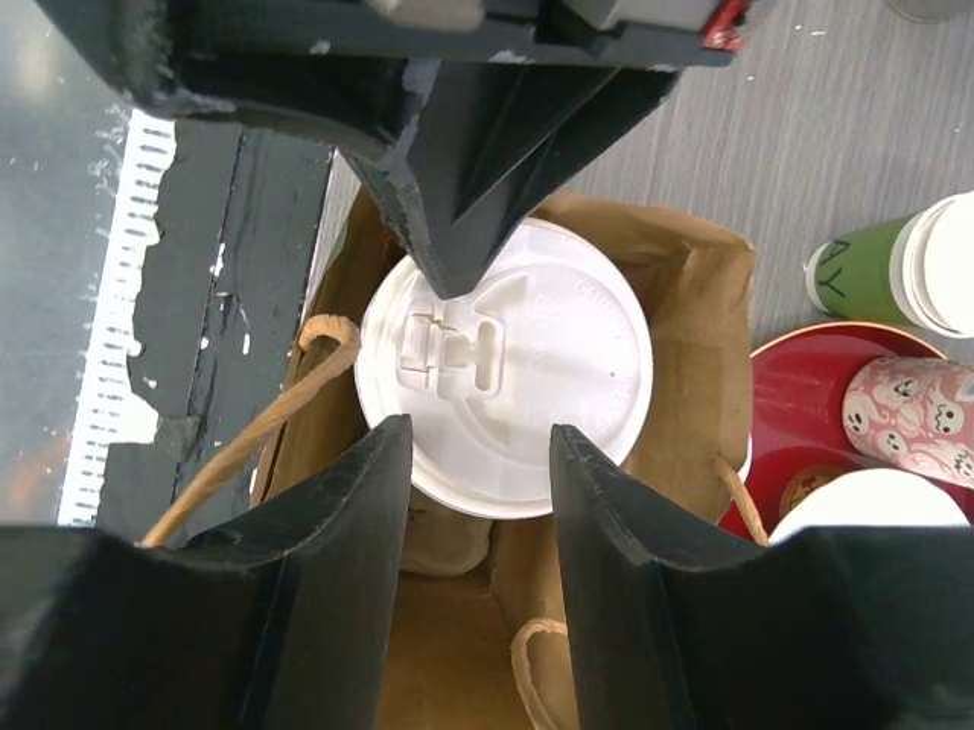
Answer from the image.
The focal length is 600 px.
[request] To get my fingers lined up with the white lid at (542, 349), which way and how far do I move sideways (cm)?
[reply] 1.8 centimetres to the right.
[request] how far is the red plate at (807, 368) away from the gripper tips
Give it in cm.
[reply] ~41.1 centimetres.
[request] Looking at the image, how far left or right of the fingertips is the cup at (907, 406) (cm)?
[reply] 29.4 centimetres to the right.
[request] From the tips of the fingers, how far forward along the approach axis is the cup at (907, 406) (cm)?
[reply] ~16.1 centimetres.
